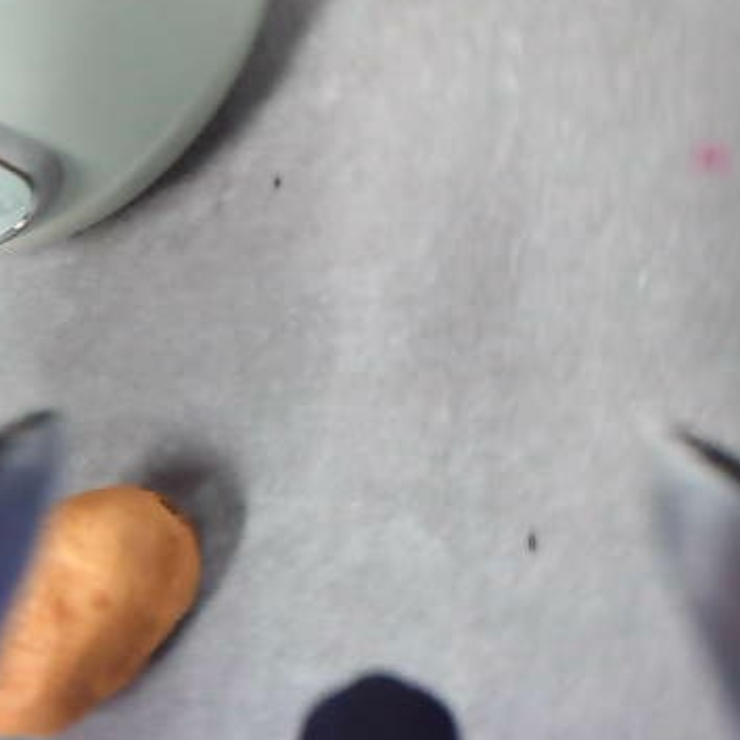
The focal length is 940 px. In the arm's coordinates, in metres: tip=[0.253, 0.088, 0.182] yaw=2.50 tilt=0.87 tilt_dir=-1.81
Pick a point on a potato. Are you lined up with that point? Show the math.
Potato: pixel (90, 603)
Going straight down, the gripper lands at: (611, 555)
Error right in the image: about -0.153 m
Error up in the image: about -0.013 m
Image right, in the arm's axes = (cos(yaw), sin(yaw)) = (cos(2.50), sin(2.50)) = (-0.801, 0.598)
Image up, in the arm's axes = (-sin(yaw), cos(yaw)) = (-0.598, -0.801)
Move = error right * image right + error up * image up = -0.153 * (-0.801, 0.598) + (-0.013) * (-0.598, -0.801) = (0.130, -0.081) m
Target = tip + move = (0.253, 0.088) + (0.130, -0.081) = (0.383, 0.007) m
Distance to move = sqrt(0.130^2 + (-0.081)^2) = 0.153 m
Lined up (within 0.02 m)? 0.153 >= 0.02, so no
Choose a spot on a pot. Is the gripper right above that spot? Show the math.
Pot: pixel (80, 28)
Going straight down, the gripper lands at: (611, 555)
Error right in the image: about -0.135 m
Error up in the image: about 0.159 m
Image right, in the arm's axes = (cos(yaw), sin(yaw)) = (cos(2.50), sin(2.50)) = (-0.801, 0.598)
Image up, in the arm's axes = (-sin(yaw), cos(yaw)) = (-0.598, -0.801)
Move = error right * image right + error up * image up = -0.135 * (-0.801, 0.598) + 0.159 * (-0.598, -0.801) = (0.013, -0.208) m
Target = tip + move = (0.253, 0.088) + (0.013, -0.208) = (0.266, -0.120) m
Distance to move = sqrt(0.013^2 + (-0.208)^2) = 0.208 m
Lined up (within 0.02 m)? 0.208 >= 0.02, so no
